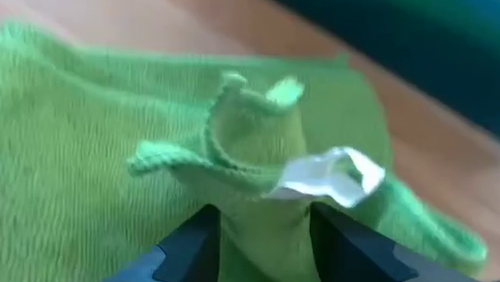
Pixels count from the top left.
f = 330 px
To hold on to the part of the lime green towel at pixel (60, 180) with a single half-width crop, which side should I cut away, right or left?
right

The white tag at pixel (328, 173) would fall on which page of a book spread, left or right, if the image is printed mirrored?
left

